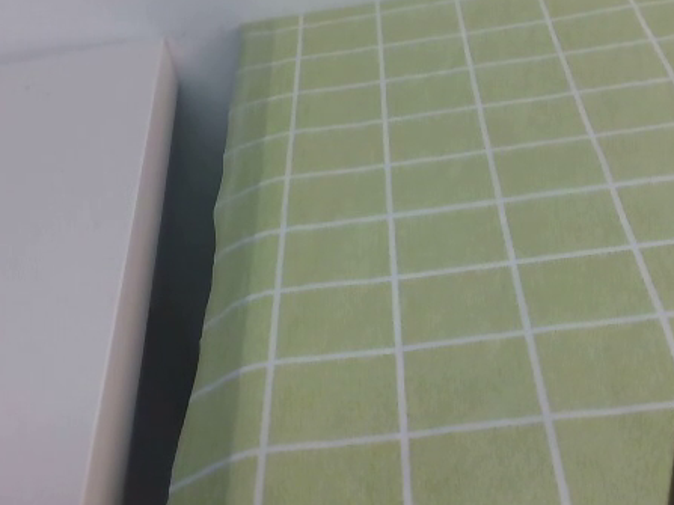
- dist the white box located at [17, 311] to the spot at [100, 177]: 0.090 m
- viewer distance to the spot at [186, 474]: 0.309 m
